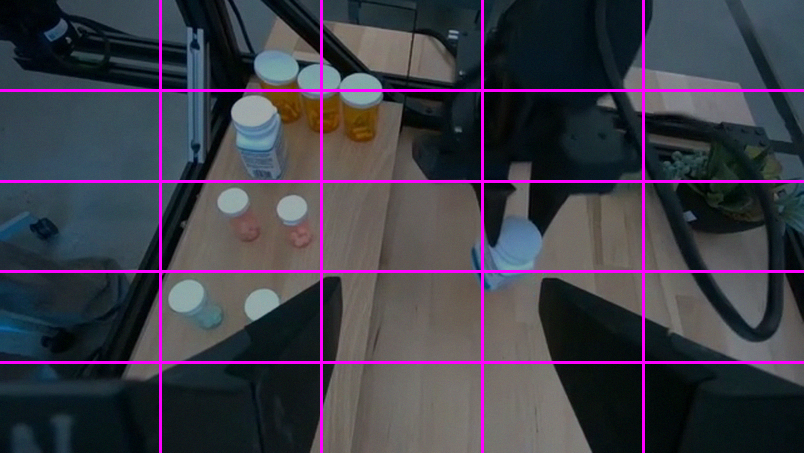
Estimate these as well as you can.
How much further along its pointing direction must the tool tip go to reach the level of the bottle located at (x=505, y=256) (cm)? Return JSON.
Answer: {"result_cm": 22.0}
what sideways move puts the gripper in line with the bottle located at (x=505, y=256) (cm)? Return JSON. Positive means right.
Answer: {"right_cm": 7.9}
